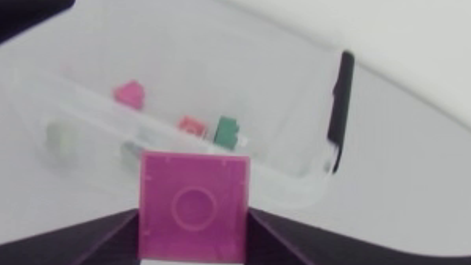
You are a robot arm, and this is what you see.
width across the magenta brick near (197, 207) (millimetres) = 28
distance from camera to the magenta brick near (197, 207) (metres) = 0.090
